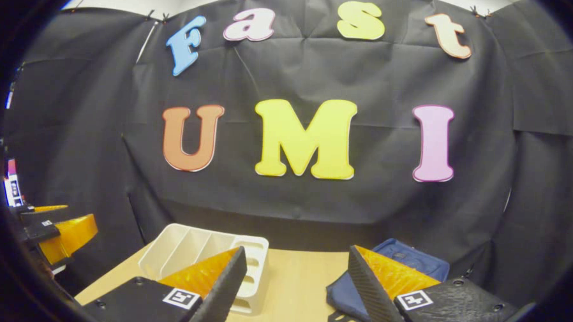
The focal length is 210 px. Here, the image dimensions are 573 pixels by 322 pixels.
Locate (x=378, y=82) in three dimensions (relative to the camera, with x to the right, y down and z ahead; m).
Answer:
(0.344, -0.346, 0.695)

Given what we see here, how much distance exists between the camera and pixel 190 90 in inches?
32.17

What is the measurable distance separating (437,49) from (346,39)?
1.399 feet

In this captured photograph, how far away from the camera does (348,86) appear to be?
0.71 metres

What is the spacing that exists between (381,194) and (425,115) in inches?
15.36

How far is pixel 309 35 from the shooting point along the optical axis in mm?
752

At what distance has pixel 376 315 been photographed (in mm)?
66

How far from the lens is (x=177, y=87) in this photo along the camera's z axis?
0.81m

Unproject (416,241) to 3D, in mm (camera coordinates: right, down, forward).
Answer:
(525, 362, 671)

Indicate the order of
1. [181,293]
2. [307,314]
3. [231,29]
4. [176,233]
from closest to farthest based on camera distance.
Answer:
1. [181,293]
2. [307,314]
3. [176,233]
4. [231,29]

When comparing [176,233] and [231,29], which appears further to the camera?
[231,29]

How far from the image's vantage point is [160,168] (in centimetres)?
81.4

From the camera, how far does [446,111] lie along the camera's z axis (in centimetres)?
63.7

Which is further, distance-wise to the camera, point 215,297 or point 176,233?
point 176,233

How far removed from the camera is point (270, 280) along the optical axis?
55.6 cm

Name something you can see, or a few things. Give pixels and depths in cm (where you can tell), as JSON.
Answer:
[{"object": "schoolbag", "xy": [421, 258], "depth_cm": 52.1}, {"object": "bookshelf", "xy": [191, 248]}]

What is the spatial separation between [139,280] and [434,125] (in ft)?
2.92

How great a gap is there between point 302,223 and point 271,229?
0.13m
